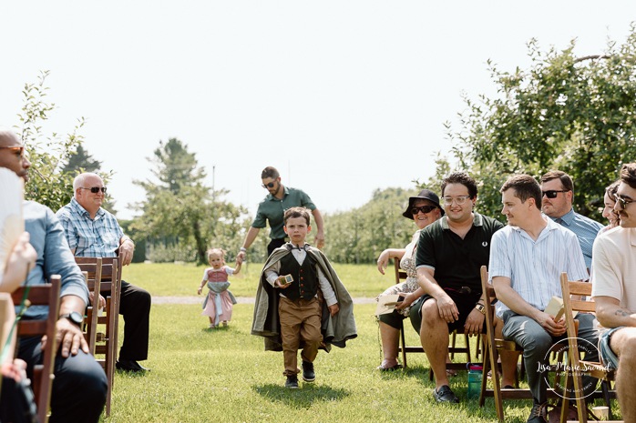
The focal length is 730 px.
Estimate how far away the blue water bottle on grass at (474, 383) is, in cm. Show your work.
Edge pixels: (475, 363), (474, 398)
Physical size ≈ 29.4 cm
Size in the image = √((475 − 474)² + (398 − 363)²) = 35 px
Depth = focal length × physical size ÷ size in the image = 730 × 29.4 ÷ 35 = 613.2 cm
